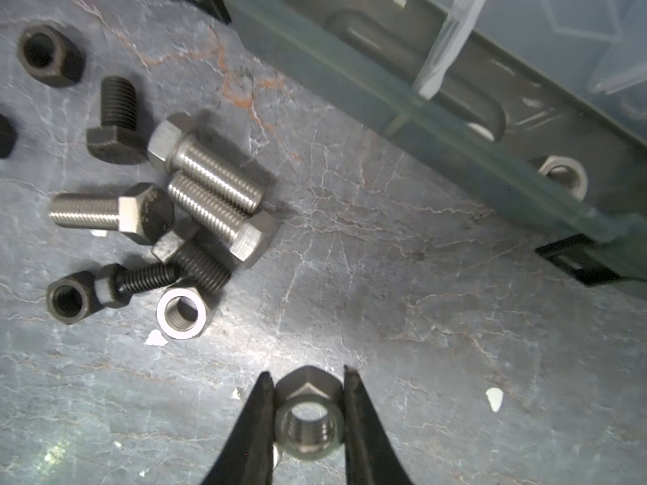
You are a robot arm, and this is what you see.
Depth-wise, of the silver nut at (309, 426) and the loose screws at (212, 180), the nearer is the silver nut.
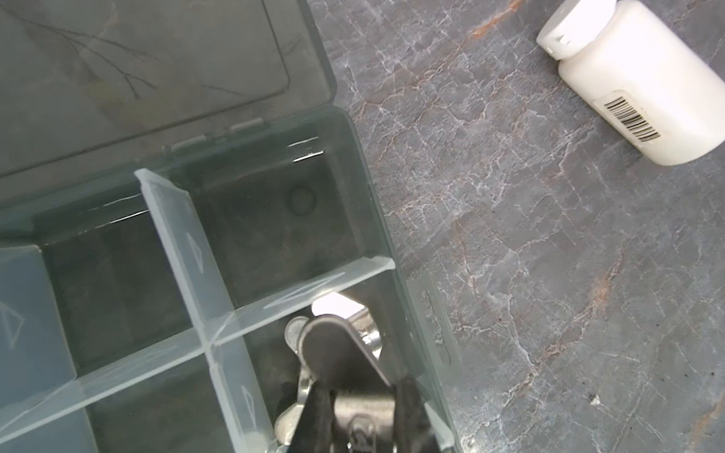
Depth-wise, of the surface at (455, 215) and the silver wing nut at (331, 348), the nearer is the silver wing nut at (331, 348).
